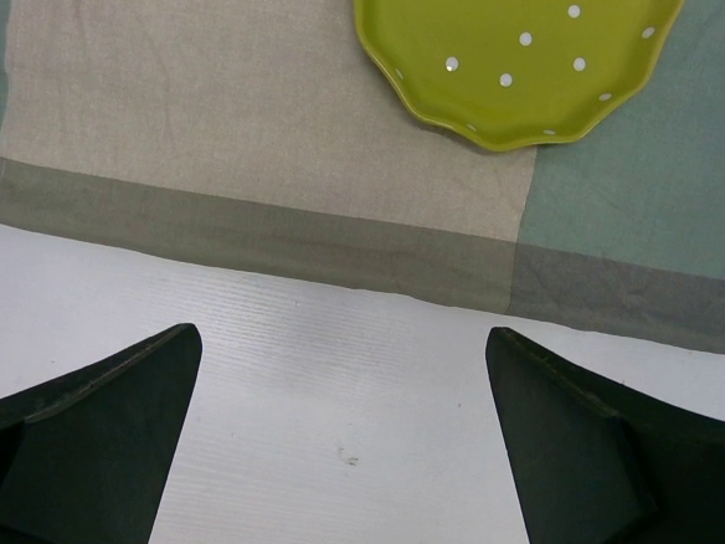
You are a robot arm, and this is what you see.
Query: Judge whether the yellow-green plate seen at x=522, y=55 lies more than 50cm away from the camera.
(A) No
(B) Yes
Result: A
Query: quick q: the spot at pixel x=586, y=485 under 6.3cm from the cam?
(A) No
(B) Yes
Result: A
Query: Find the depth of the spot at pixel x=312, y=219.
(A) 30.0cm
(B) 43.9cm
Result: A
Query: What distance is there between the spot at pixel x=641, y=26 and the yellow-green plate seen at x=522, y=55?
(A) 3.6cm
(B) 0.9cm
(C) 7.3cm
(D) 1.8cm
Result: C
Query: How far from the spot at pixel x=312, y=219 is the spot at pixel x=623, y=353?
(A) 36.4cm
(B) 55.6cm
(C) 23.9cm
Result: C
